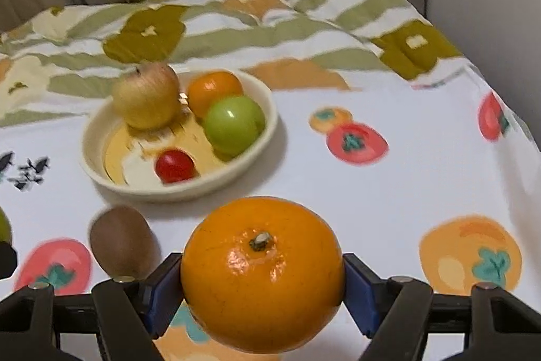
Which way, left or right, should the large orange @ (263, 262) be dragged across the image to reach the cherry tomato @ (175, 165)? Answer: left
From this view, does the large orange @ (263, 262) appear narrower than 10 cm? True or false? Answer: True.
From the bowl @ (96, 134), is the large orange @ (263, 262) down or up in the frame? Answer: down
